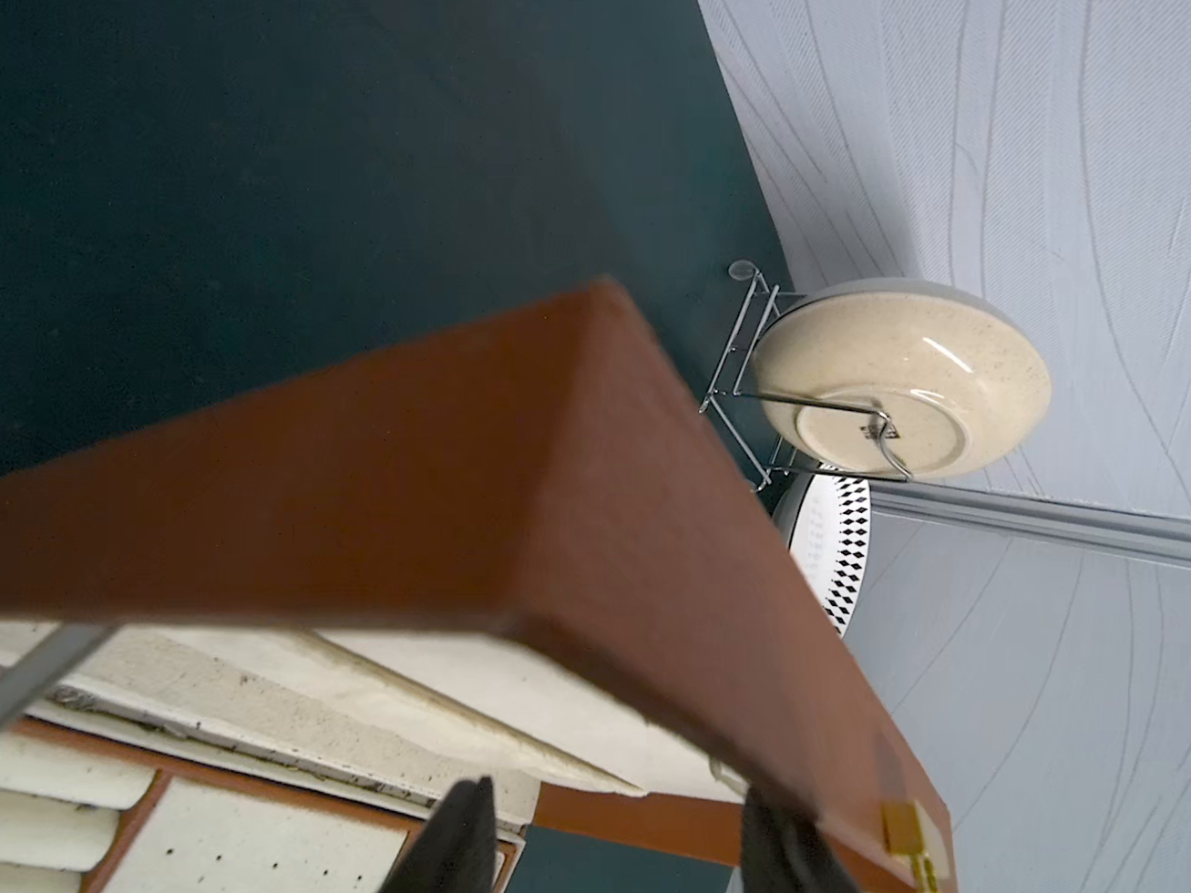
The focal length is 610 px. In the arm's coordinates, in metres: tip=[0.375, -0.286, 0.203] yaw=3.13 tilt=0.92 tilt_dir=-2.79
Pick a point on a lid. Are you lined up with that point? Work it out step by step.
Lid: at (326, 492)
Going straight down, the gripper lands at: (337, 644)
Error right in the image: about -0.042 m
Error up in the image: about 0.056 m
Image right, in the arm's axes = (cos(yaw), sin(yaw)) = (cos(3.13), sin(3.13)) = (-1.000, 0.012)
Image up, in the arm's axes = (-sin(yaw), cos(yaw)) = (-0.012, -1.000)
Move = error right * image right + error up * image up = -0.042 * (-1.000, 0.012) + 0.056 * (-0.012, -1.000) = (0.041, -0.057) m
New position = tip + move = (0.375, -0.286) + (0.041, -0.057) = (0.416, -0.343) m
Distance to move = sqrt(0.041^2 + (-0.057)^2) = 0.070 m
Lined up (within 0.02 m)? 0.070 >= 0.02, so no
